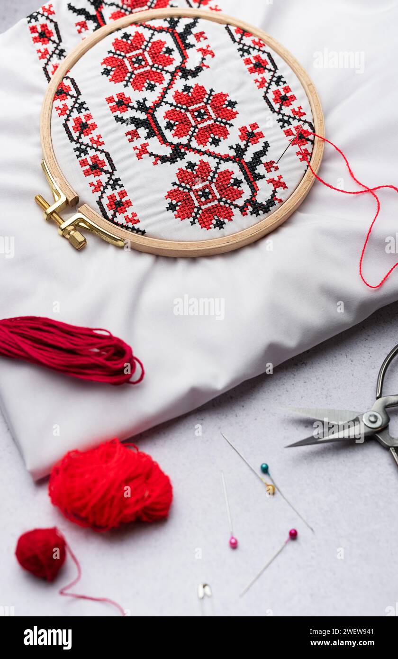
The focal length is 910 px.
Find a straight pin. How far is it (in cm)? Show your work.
Location: (232, 537)
Endpoints: (222, 471), (234, 548)
Size in the image = √((234 - 222)² + (548 - 471)²) = 78 px
True size ≈ 3.9 cm
Depth = focal length · true size / size in the image = 910 · 3.9 / 78 = 45.5 cm
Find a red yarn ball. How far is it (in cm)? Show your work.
Location: (109, 486)
Endpoints: (49, 483), (171, 490)
Size in the image = √((171 - 49)² + (490 - 483)²) = 122 px
True size ≈ 6.1 cm
Depth = focal length · true size / size in the image = 910 · 6.1 / 122 = 45.5 cm
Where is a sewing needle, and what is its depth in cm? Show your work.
Location: (290, 143)
Endpoints: (275, 164), (302, 124)
Size in the image = √((302 - 275)² + (164 - 124)²) = 48 px
True size ≈ 2.7 cm
Depth = focal length · true size / size in the image = 910 · 2.7 / 48 = 51.2 cm
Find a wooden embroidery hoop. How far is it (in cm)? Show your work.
Location: (144, 241)
Endpoints: (35, 197), (320, 109)
Size in the image = √((320 - 35)² + (197 - 109)²) = 298 px
True size ≈ 16.2 cm
Depth = focal length · true size / size in the image = 910 · 16.2 / 298 = 49.5 cm
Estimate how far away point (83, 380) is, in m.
0.474
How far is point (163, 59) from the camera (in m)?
0.516
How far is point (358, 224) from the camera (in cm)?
50.3
